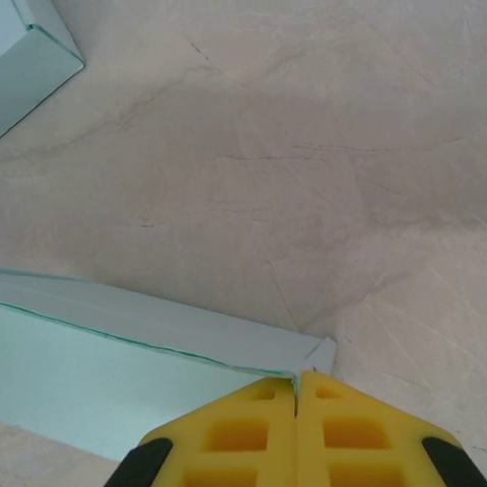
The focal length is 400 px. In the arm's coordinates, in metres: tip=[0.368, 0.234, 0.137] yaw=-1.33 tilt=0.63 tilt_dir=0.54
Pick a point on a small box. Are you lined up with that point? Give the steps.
Small box: at (23, 55)
Spot straight below the gripper: (343, 341)
Offset right in the image ≈ -0.181 m
Offset up in the image ≈ 0.169 m
Image right, in the arm's axes = (cos(yaw), sin(yaw)) = (cos(-1.33), sin(-1.33)) = (0.238, -0.971)
Image up, in the arm's axes = (-sin(yaw), cos(yaw)) = (0.971, 0.238)
Move = offset right × image right + offset up × image up = -0.181 × (0.238, -0.971) + 0.169 × (0.971, 0.238) = (0.121, 0.216) m
Target = tip + move = (0.368, 0.234) + (0.121, 0.216) = (0.489, 0.450) m
Length of the move = √(0.121² + 0.216²) = 0.248 m
Lined up (within 0.02 m)? 0.248 ≥ 0.02, so no
